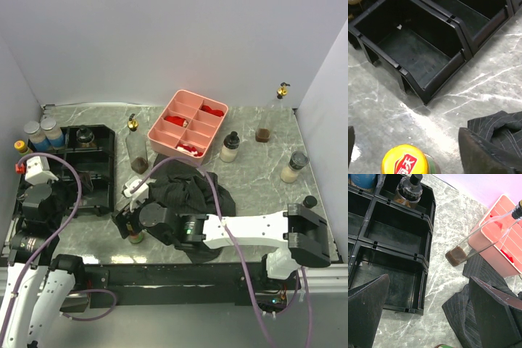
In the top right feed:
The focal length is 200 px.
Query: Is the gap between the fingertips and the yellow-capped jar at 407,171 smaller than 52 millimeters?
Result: yes
